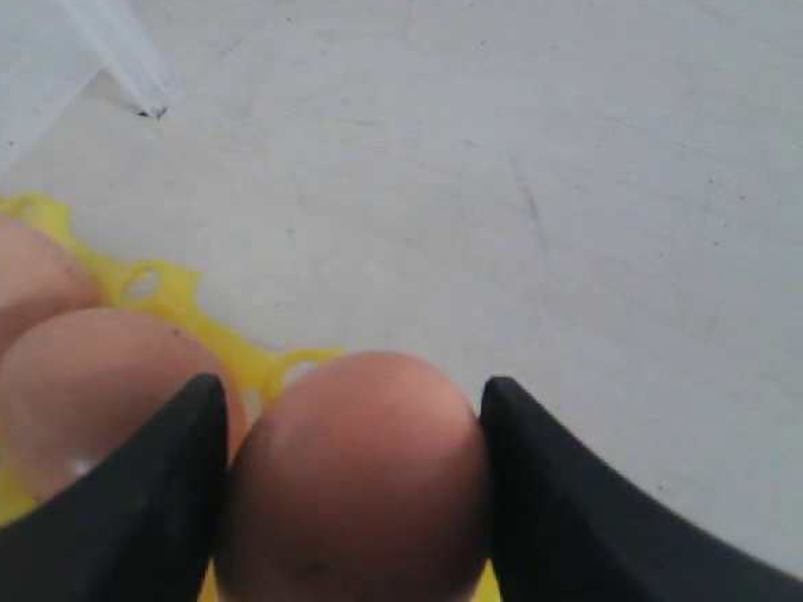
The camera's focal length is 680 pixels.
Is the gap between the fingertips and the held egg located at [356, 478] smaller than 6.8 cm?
yes

